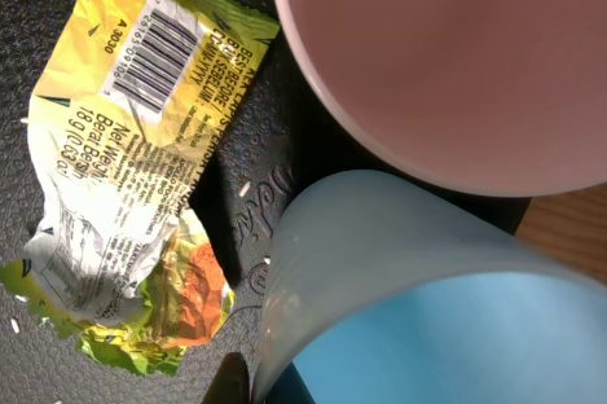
Q: To approach the cup from the side away from the barcode, do I come in from the left or right, in the camera view?
A: right
Q: Would pushing the barcode to the right, as seen from the camera, move it toward the cup?
A: yes
